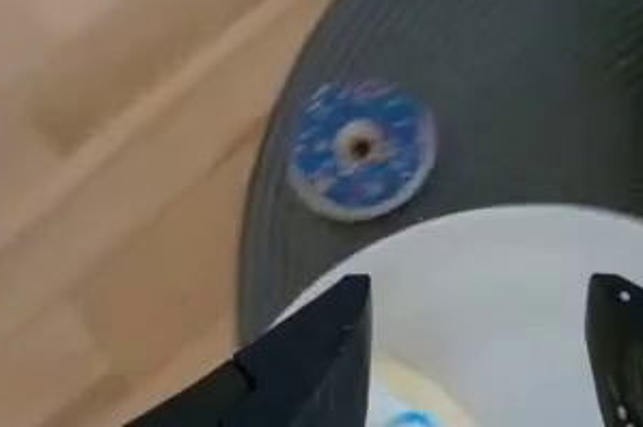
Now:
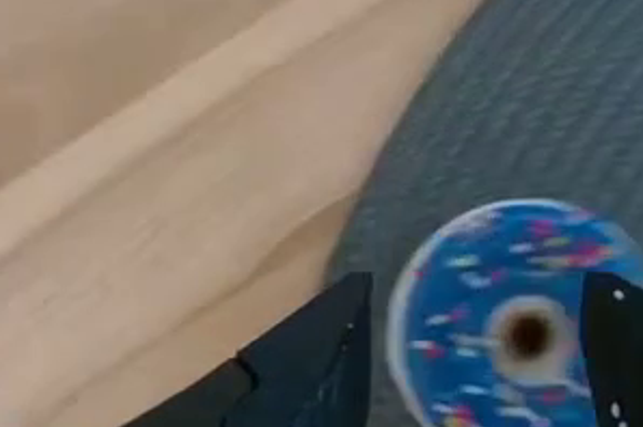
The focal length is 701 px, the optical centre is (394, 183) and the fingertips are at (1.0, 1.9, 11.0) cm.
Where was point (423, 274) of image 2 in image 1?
[298, 117]
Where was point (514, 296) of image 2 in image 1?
[351, 120]
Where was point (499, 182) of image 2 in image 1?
[343, 77]
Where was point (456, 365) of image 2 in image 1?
[318, 154]
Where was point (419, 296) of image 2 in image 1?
[296, 127]
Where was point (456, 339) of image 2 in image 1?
[317, 142]
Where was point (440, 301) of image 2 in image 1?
[306, 125]
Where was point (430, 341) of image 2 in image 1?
[303, 145]
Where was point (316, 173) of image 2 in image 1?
[250, 105]
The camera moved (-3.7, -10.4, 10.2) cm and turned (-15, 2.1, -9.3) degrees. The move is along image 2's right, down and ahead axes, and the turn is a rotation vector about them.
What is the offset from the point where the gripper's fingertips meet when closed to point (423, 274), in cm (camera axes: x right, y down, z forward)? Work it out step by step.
In image 1: (298, 117)
Lens distortion: small
Corrected for the turn = (298, 117) rotated by (15, -2.1, 9.3) degrees = (293, -96)
Disparity in y = -96 - 274 = -370 px
Pixels from centre = -96 - 183 = -279 px
Depth = (focal length * move down - pixels from centre * move ahead) / disparity = (701 * (-10.4) - (-279) * 10.2) / (-370) = (-7290.4 - (-2845.8)) / (-370) = -4444.6 / (-370) = 12.0 cm
Right of the camera = (x - centre x) * depth / focal length = (423 - 394) * 12.0 / 701 = 0.5 cm
Down from the camera = (y - centre y) * depth / focal length = (274 - 183) * 12.0 / 701 = 1.6 cm
Offset = (right, down, depth) - fingertips = (0.5, 1.6, 12.0) - (1.0, 1.9, 11.0) = (-0.5, -0.3, 1.0) cm
If I closed now, would that point be between the fingertips? maybe
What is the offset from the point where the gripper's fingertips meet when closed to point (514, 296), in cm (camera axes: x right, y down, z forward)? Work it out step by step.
In image 1: (351, 120)
Lens distortion: small
Corrected for the turn = (351, 120) rotated by (15, -2.1, 9.3) degrees = (349, -83)
Disparity in y = -83 - 296 = -379 px
Pixels from centre = -83 - 183 = -266 px
Depth = (focal length * move down - pixels from centre * move ahead) / disparity = (701 * (-10.4) - (-266) * 10.2) / (-379) = (-7290.4 - (-2713.2)) / (-379) = -4577.2 / (-379) = 12.1 cm
Right of the camera = (x - centre x) * depth / focal length = (514 - 394) * 12.1 / 701 = 2.1 cm
Down from the camera = (y - centre y) * depth / focal length = (296 - 183) * 12.1 / 701 = 2.0 cm
Offset = (right, down, depth) - fingertips = (2.1, 2.0, 12.1) - (1.0, 1.9, 11.0) = (1.1, 0.1, 1.1) cm
If I closed now, would that point be between the fingertips? maybe
